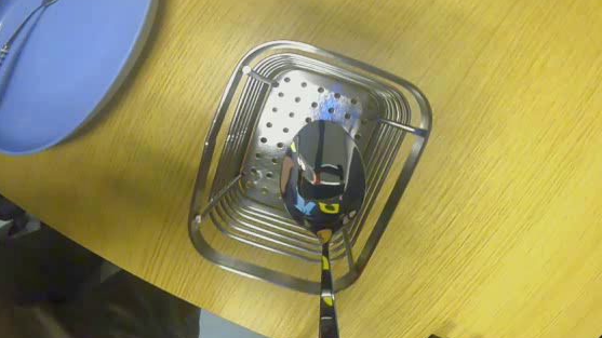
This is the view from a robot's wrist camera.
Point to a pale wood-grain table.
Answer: x=531, y=132
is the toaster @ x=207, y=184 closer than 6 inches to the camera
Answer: not in this picture
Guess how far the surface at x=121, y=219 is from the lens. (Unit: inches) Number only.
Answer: 10.1
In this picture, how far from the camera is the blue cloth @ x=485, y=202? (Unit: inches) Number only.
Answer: not visible
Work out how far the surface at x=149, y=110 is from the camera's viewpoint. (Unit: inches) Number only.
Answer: 9.4
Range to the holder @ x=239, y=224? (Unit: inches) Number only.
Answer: 9.6
